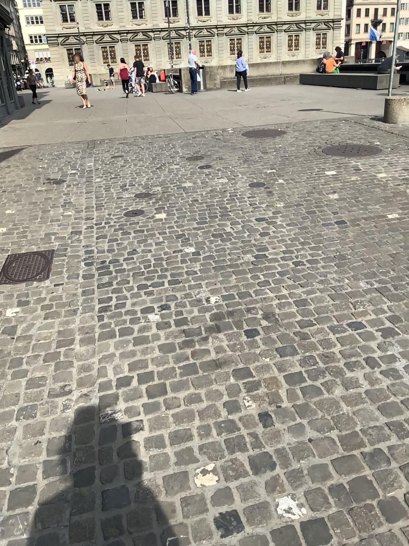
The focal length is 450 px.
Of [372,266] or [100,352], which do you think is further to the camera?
[372,266]

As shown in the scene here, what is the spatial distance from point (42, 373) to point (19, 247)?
1.72 metres

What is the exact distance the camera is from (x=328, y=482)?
5.39 ft

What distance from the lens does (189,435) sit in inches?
74.6

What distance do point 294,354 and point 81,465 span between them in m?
1.13

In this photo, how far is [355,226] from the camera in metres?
3.70

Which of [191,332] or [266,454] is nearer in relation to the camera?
[266,454]

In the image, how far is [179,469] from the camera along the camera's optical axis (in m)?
1.75

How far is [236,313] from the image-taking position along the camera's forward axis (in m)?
2.68

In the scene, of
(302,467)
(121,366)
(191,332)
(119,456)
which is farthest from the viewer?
(191,332)

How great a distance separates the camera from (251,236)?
12.0 ft

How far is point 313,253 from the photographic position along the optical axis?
331 centimetres

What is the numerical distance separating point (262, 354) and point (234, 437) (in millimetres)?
563

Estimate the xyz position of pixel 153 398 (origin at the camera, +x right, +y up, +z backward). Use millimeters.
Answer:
(-233, -610, -2102)

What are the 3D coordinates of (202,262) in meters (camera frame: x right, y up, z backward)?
(-0.01, 0.03, -3.31)

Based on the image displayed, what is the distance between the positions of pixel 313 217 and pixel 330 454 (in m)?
2.50

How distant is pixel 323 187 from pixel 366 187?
1.36 feet

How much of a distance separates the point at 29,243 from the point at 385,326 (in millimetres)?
2835

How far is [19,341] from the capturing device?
255 cm

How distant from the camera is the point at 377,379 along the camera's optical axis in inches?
82.4

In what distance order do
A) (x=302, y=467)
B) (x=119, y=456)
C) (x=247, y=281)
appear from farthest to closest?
(x=247, y=281), (x=119, y=456), (x=302, y=467)

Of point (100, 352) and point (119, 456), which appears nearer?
point (119, 456)

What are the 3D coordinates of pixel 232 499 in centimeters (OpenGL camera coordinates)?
(10, -82, -161)
